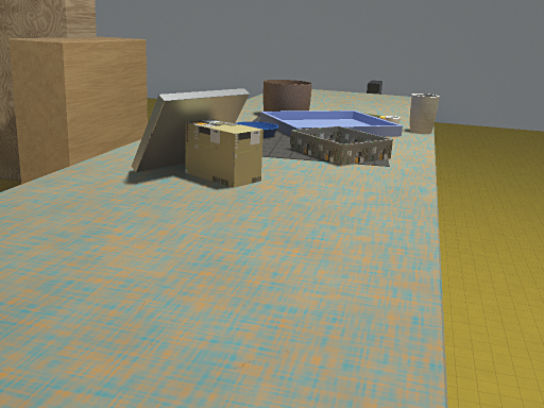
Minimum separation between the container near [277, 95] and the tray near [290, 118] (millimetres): 16 millimeters
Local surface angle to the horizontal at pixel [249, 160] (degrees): 90 degrees
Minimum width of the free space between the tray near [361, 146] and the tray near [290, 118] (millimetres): 51 millimeters
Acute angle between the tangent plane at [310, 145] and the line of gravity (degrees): 0 degrees
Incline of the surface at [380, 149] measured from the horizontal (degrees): 90 degrees
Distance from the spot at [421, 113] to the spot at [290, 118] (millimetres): 284 millimeters
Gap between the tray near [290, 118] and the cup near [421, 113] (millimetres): 50 millimeters
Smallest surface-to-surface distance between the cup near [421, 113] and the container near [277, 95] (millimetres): 234 millimeters
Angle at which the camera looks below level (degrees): 17 degrees
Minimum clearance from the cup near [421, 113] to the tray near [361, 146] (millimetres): 239 millimeters
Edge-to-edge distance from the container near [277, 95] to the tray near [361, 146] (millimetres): 268 millimeters
